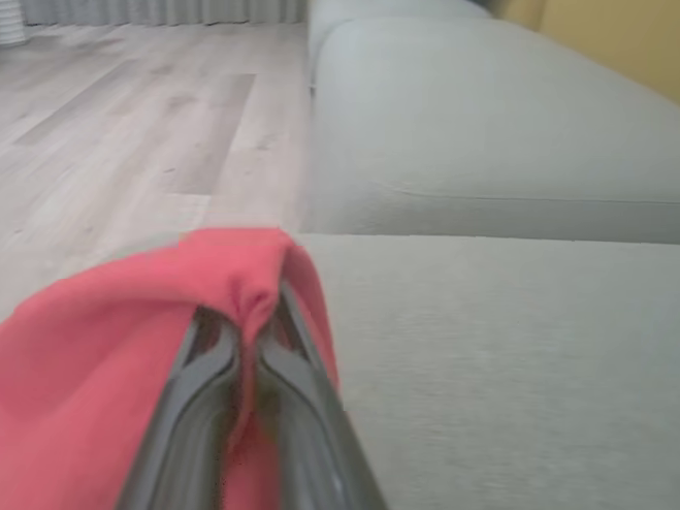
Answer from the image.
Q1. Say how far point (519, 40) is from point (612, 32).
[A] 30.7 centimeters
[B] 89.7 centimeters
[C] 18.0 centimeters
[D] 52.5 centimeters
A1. C

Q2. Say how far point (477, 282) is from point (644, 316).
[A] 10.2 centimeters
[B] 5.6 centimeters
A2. A

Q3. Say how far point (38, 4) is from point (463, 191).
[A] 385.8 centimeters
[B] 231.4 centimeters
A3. A

